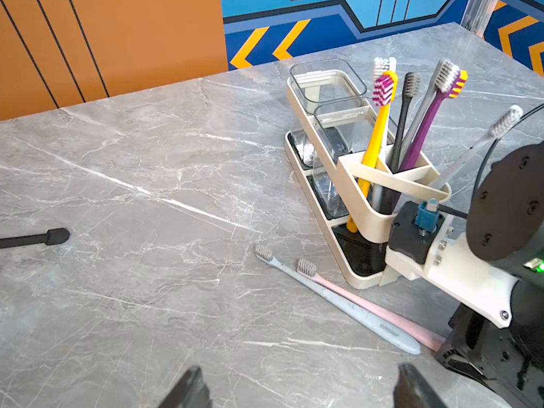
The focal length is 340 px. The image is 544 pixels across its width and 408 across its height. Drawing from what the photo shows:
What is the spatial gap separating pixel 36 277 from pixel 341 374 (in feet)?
1.022

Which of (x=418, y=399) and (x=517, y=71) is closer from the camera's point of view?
(x=418, y=399)

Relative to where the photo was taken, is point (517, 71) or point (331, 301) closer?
point (331, 301)

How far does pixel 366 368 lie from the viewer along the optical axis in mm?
308

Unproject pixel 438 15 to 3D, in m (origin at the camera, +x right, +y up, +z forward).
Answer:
(0.376, 0.398, 0.726)

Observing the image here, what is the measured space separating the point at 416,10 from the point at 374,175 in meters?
0.586

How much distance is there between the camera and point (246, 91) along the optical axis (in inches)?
22.29

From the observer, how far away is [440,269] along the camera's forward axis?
0.757ft

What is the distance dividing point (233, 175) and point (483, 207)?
32.3 centimetres

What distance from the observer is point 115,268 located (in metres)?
0.376

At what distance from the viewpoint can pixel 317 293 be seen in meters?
0.351

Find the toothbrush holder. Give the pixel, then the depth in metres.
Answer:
[375, 216], 0.280 metres

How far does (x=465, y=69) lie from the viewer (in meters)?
0.612

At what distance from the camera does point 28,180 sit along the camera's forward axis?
0.452 metres

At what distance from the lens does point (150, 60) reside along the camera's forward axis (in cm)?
56.1

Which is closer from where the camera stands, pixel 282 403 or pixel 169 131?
pixel 282 403

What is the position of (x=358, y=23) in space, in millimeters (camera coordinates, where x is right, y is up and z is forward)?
(175, 340, 661)

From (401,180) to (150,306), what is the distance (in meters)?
0.262
